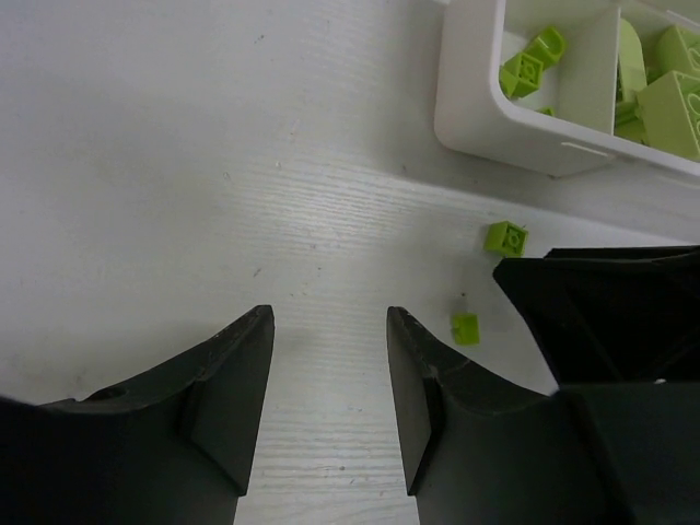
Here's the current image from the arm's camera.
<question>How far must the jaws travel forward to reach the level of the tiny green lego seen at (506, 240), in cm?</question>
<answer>7.4 cm</answer>
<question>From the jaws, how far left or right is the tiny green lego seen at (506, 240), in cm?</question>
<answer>right by 8.8 cm</answer>
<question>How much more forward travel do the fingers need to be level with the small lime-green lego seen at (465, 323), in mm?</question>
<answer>36 mm</answer>
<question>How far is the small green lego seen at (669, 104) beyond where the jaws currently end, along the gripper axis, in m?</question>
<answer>0.114 m</answer>
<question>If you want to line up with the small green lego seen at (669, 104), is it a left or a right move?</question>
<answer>right</answer>
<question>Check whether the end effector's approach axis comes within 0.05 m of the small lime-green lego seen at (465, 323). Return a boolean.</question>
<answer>false</answer>
